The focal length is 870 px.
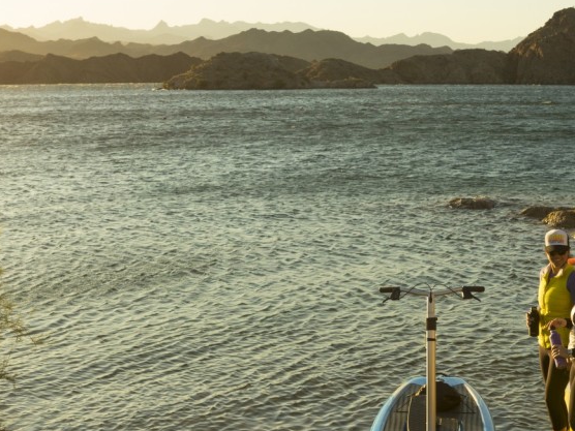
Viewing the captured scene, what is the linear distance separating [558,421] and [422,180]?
27.5 m

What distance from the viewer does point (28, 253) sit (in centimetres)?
2277

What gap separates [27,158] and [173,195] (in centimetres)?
1790

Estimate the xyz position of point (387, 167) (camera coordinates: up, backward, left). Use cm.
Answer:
(229, -4157, -482)

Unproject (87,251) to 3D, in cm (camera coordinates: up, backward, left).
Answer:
(-95, -2298, 521)

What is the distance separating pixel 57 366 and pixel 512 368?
23.6ft

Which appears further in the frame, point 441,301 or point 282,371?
point 441,301

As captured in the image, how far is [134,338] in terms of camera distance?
15396mm

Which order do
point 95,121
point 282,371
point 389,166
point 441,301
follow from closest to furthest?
point 282,371 < point 441,301 < point 389,166 < point 95,121

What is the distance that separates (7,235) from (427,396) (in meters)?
19.2

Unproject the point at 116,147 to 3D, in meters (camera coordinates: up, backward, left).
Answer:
(4.26, -55.22, 10.69)

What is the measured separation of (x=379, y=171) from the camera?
132 feet

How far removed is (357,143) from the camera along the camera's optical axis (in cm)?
5551

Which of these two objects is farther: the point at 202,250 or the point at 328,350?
the point at 202,250

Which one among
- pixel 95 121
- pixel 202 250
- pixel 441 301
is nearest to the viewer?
pixel 441 301

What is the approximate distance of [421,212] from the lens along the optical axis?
92.2 ft

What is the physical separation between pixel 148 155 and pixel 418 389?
41003 millimetres

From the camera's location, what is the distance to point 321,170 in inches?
1628

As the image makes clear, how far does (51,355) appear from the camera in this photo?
14691mm

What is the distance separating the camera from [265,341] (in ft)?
49.0

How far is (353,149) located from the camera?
51.4m

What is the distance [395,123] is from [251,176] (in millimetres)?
34941

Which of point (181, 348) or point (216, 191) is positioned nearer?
point (181, 348)
